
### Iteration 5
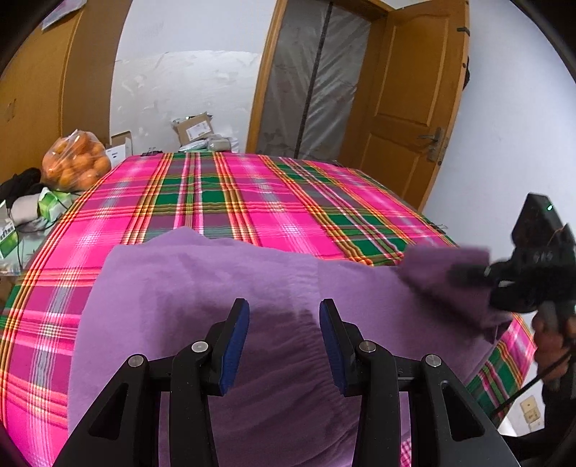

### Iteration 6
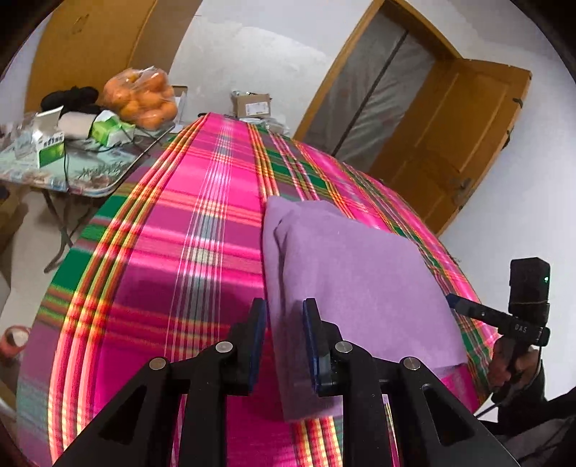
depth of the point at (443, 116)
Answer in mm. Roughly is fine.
1084

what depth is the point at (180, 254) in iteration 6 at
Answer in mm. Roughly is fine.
156

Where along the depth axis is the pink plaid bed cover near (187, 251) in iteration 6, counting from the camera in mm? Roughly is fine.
161

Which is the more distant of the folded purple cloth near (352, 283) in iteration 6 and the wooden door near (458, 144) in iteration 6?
wooden door

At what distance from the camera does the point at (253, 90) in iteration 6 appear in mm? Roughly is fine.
1128

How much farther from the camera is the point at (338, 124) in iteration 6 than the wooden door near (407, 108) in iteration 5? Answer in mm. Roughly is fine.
632

